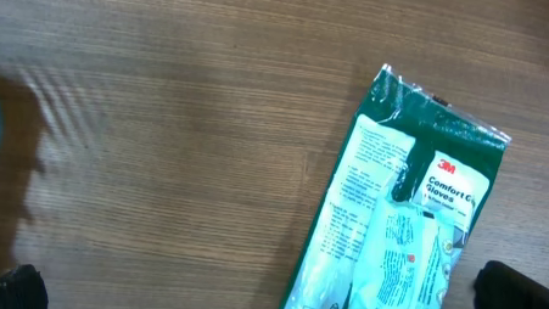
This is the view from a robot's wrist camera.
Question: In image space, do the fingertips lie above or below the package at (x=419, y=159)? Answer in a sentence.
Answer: In the picture, the fingertips are below the package at (x=419, y=159).

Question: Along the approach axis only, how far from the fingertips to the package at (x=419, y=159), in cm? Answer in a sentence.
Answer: Only counting the approach direction, the package at (x=419, y=159) is forward of the fingertip plane by 21.6 cm.

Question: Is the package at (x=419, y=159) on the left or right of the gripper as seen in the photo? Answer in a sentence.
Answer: Relative to the end effector, the package at (x=419, y=159) falls on the right.

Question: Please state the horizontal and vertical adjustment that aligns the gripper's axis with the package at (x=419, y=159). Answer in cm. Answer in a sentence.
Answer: The in-plane displacement from the gripper axis to the package at (x=419, y=159) amounts to 12.3 cm to the right and 8.0 cm down.

